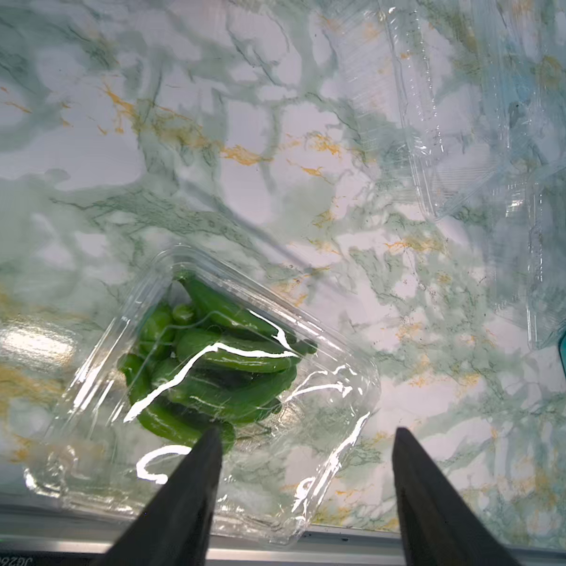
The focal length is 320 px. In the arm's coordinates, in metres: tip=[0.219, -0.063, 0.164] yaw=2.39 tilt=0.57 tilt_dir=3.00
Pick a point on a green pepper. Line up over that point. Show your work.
Green pepper: at (196, 338)
Where the gripper would land: (211, 321)
Gap right in the image ≈ -0.010 m
Gap up in the image ≈ -0.008 m
Image right, in the arm's axes = (cos(yaw), sin(yaw)) = (cos(2.39), sin(2.39)) = (-0.731, 0.683)
Image up, in the arm's axes = (-sin(yaw), cos(yaw)) = (-0.683, -0.731)
Move = gap right × image right + gap up × image up = -0.010 × (-0.731, 0.683) + (-0.008) × (-0.683, -0.731) = (0.013, -0.001) m
Goal = tip + move = (0.219, -0.063) + (0.013, -0.001) = (0.232, -0.064) m
Distance to move = √(0.013² + (-0.001)²) = 0.013 m
Lined up already (within 0.02 m)? 0.013 < 0.02, so yes
